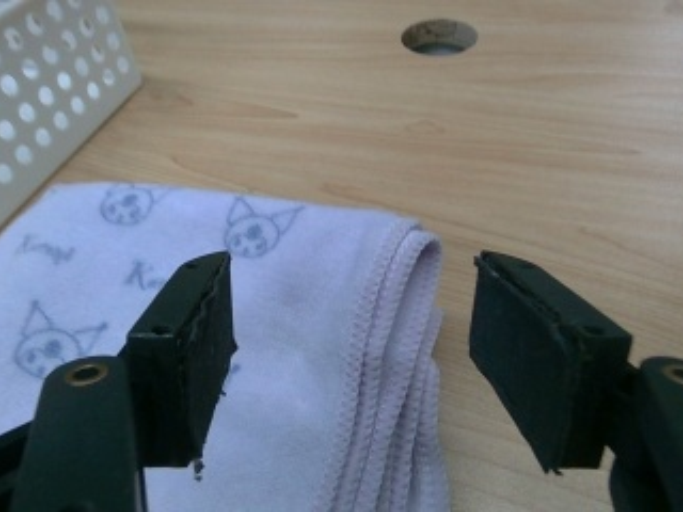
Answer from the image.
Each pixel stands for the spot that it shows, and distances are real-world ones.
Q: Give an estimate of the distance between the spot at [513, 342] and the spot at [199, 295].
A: ~5.8 cm
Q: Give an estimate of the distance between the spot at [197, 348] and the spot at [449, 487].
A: ~10.5 cm
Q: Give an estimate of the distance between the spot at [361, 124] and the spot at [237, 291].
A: ~14.4 cm
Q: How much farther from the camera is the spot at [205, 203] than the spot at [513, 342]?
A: ~8.1 cm
